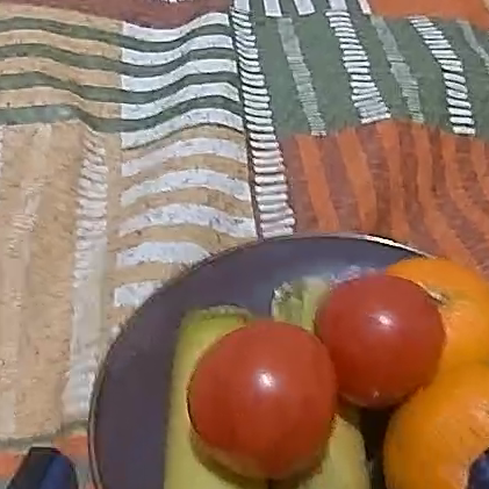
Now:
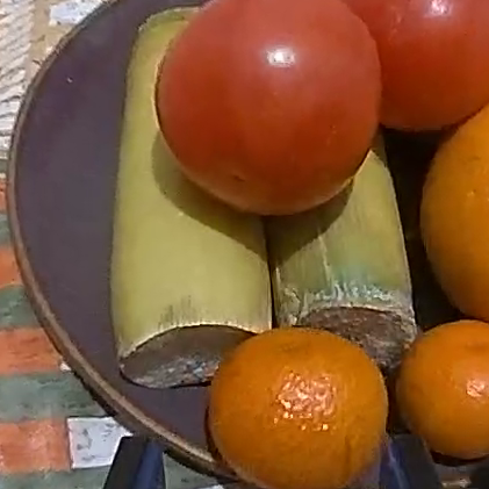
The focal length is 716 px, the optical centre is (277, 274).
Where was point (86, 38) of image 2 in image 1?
[144, 321]
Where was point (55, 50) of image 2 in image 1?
[120, 329]
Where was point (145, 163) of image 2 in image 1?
[185, 435]
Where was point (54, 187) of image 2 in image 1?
[122, 444]
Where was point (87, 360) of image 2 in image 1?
out of view
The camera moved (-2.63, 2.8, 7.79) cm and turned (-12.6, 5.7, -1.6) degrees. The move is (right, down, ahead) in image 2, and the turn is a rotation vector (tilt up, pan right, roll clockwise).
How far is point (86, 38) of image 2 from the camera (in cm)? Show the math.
Match in image 1: (144, 321)
Lens distortion: too large to triangulate
Depth by eye: about 21.3 cm
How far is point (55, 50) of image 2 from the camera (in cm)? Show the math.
Match in image 1: (120, 329)
Lens distortion: too large to triangulate
Depth by eye: about 20.8 cm
